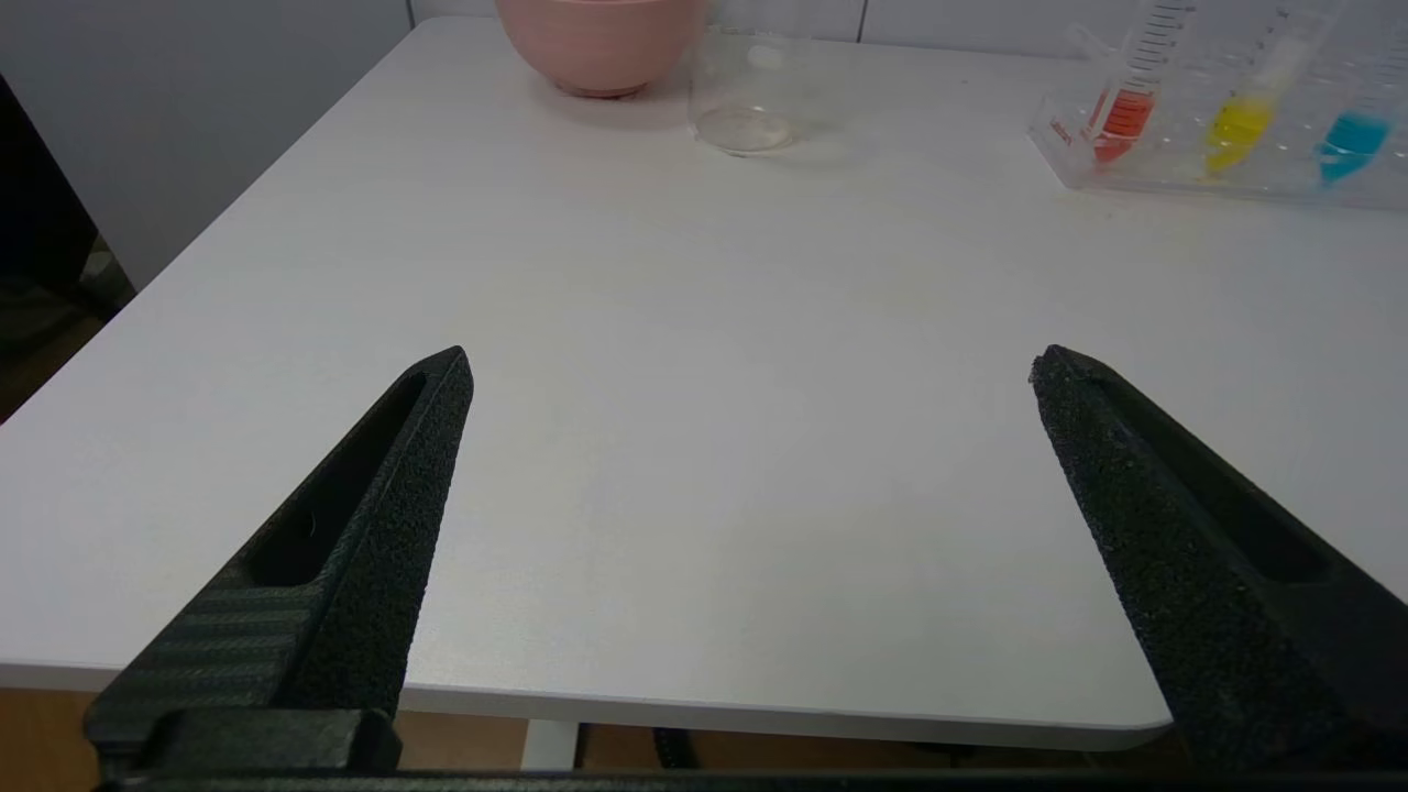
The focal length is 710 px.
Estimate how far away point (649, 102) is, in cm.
50.6
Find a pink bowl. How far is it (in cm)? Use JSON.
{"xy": [603, 45], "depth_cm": 46.0}
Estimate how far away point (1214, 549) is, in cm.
7.7
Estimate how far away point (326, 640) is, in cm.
7.1
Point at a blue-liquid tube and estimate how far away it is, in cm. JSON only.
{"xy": [1361, 130], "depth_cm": 42.8}
